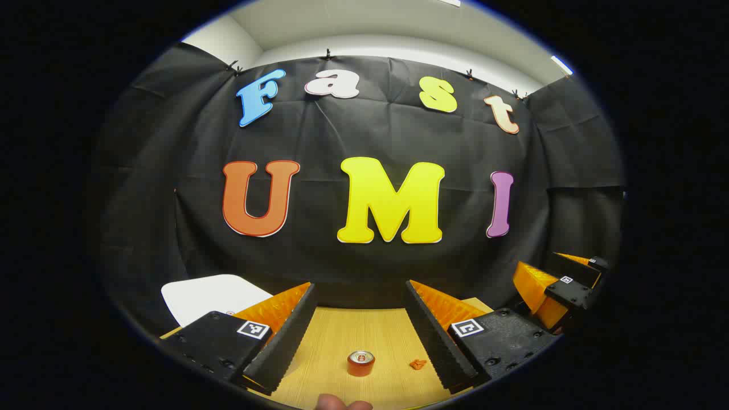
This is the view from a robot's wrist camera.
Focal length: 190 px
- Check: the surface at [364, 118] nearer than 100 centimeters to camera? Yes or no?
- Yes
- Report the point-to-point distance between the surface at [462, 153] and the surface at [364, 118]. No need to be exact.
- 38 centimeters
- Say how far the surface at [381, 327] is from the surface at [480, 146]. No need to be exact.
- 83 centimeters
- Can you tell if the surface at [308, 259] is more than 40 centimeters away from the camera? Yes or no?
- Yes
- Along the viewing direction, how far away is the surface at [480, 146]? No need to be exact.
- 56 centimeters
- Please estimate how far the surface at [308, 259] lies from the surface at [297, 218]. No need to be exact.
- 15 centimeters
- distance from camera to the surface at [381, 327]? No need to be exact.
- 49 centimeters
